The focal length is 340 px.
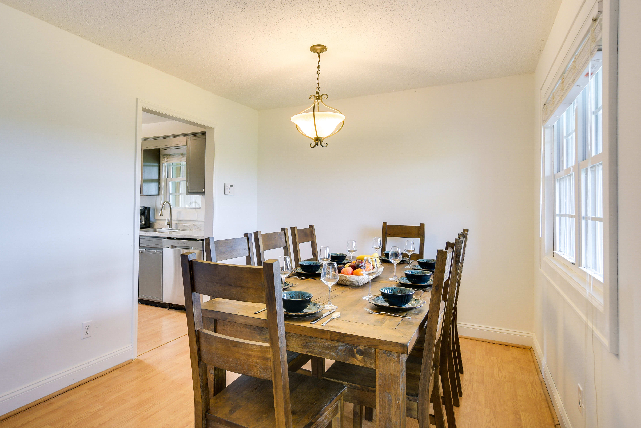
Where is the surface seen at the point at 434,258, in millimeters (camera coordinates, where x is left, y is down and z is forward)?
(-1125, 439, 3391)

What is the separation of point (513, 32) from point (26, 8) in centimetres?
321

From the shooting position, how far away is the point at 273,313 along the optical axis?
1.00 metres

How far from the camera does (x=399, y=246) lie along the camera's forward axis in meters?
3.56

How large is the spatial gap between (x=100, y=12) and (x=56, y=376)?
2.41 meters

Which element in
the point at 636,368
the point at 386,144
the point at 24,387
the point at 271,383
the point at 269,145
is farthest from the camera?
the point at 269,145

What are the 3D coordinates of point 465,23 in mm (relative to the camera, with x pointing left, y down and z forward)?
(-967, -1272, 2286)

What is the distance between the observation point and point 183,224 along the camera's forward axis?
4.96 m

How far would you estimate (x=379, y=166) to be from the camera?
3.70 metres

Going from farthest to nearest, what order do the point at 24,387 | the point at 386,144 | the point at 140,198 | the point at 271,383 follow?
the point at 140,198 > the point at 386,144 > the point at 24,387 > the point at 271,383

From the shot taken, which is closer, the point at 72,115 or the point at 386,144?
the point at 72,115

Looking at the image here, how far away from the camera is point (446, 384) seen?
184cm

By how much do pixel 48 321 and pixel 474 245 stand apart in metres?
3.46

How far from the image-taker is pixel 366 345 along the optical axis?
119 centimetres

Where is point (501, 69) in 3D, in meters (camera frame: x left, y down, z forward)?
(-1.59, -1.27, 3.01)

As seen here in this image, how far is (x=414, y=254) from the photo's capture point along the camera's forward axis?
3.09 m

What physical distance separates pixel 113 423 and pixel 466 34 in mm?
3349

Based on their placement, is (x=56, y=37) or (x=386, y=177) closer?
(x=56, y=37)

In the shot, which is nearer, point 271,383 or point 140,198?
point 271,383

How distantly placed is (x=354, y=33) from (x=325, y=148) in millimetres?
1685

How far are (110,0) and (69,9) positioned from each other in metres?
0.32

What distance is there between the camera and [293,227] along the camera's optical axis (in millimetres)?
2788

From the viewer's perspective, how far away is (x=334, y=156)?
395 cm
